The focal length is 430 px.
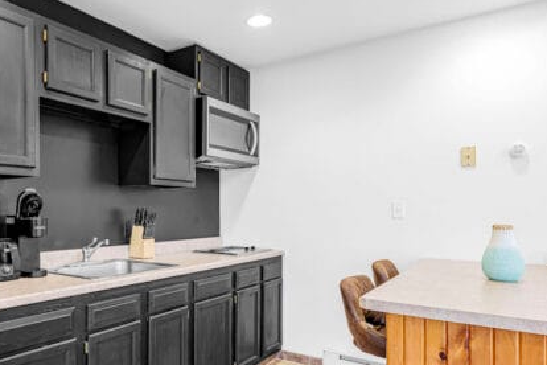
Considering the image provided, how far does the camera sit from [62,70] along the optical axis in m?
2.16

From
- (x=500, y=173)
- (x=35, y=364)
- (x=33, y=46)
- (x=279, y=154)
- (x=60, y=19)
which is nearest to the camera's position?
(x=35, y=364)

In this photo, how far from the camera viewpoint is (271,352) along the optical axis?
3.48 meters

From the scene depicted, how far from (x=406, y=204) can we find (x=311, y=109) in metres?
1.06

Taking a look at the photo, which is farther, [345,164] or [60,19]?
[345,164]

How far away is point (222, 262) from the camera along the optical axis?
2.87 meters

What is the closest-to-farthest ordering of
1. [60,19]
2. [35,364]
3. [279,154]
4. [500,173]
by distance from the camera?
[35,364] → [60,19] → [500,173] → [279,154]

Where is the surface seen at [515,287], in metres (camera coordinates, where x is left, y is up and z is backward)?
(-0.97, -0.44, -1.97)

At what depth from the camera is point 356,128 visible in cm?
353

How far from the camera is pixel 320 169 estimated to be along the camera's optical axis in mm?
3636

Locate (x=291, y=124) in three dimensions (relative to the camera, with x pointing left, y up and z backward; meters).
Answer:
(-0.11, 0.47, -3.77)

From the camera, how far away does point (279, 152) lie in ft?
12.5

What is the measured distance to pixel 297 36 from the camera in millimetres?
3305

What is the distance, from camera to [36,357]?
1.59 meters

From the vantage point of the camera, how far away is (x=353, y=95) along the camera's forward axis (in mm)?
3544

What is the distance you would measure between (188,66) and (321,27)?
987 mm

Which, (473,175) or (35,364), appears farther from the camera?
(473,175)

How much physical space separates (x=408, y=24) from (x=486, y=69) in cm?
58

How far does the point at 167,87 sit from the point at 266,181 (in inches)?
51.5

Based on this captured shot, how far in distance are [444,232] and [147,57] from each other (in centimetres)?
244

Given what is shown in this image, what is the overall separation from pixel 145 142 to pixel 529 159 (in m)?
2.39

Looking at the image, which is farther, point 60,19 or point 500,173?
point 500,173

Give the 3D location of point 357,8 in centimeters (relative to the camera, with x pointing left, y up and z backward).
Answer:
(-48, 107, -294)
